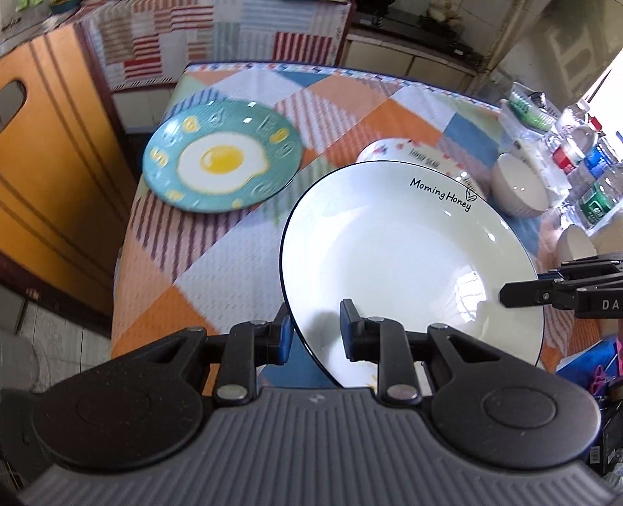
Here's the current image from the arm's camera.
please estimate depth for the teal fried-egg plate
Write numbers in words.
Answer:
Three hundred forty-eight millimetres
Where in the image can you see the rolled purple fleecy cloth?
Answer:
Not in frame
